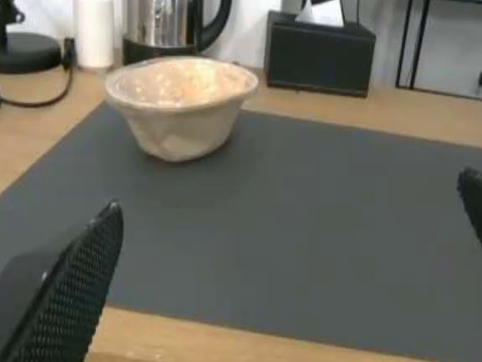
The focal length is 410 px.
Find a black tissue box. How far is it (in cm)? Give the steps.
Location: (326, 58)
Edges: (266, 48), (372, 59)
Span in the image = sqrt((372 - 266)^2 + (59 - 48)^2) = 107 px
Actual span: about 20.3 cm
Distance = focal length * actual span / span in the image = 410 * 20.3 / 107 = 77.8 cm
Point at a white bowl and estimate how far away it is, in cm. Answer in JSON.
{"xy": [186, 119], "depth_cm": 44.6}
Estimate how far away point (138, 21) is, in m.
0.742
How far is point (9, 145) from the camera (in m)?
0.479
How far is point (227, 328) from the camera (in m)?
0.289
